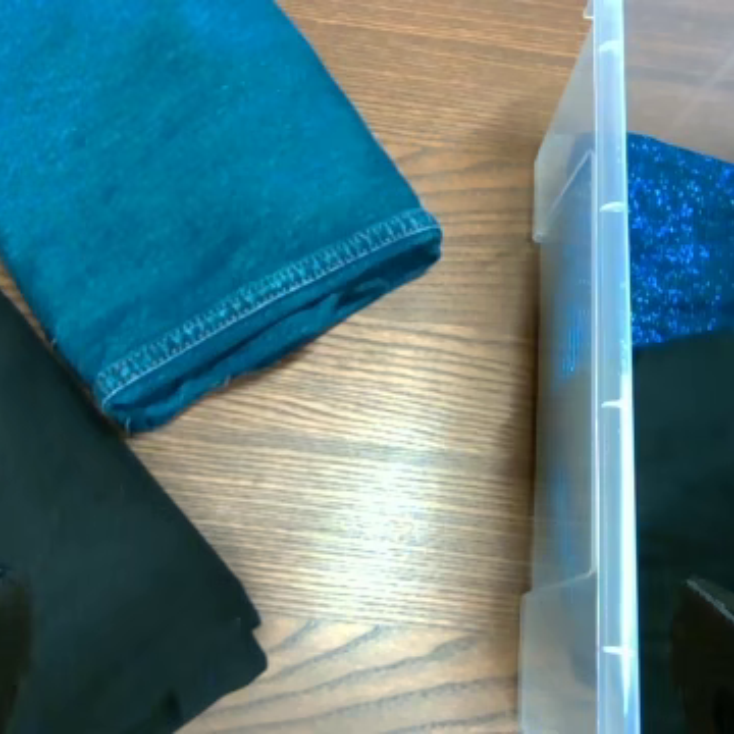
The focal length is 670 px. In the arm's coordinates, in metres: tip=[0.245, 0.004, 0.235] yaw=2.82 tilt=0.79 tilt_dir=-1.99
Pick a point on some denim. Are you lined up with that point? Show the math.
Denim: pixel (204, 217)
Spot straight below the gripper: (296, 597)
Gap right in the picture ≈ -0.050 m
Gap up in the picture ≈ 0.173 m
Picture right, in the arm's axes = (cos(yaw), sin(yaw)) = (cos(2.82), sin(2.82)) = (-0.949, 0.316)
Picture up, in the arm's axes = (-sin(yaw), cos(yaw)) = (-0.316, -0.949)
Move = gap right × picture right + gap up × picture up = -0.050 × (-0.949, 0.316) + 0.173 × (-0.316, -0.949) = (-0.007, -0.180) m
Target = tip + move = (0.245, 0.004) + (-0.007, -0.180) = (0.238, -0.176) m
Length of the move = √((-0.007)² + (-0.180)²) = 0.180 m
Lined up (within 0.02 m)? 0.180 ≥ 0.02, so no
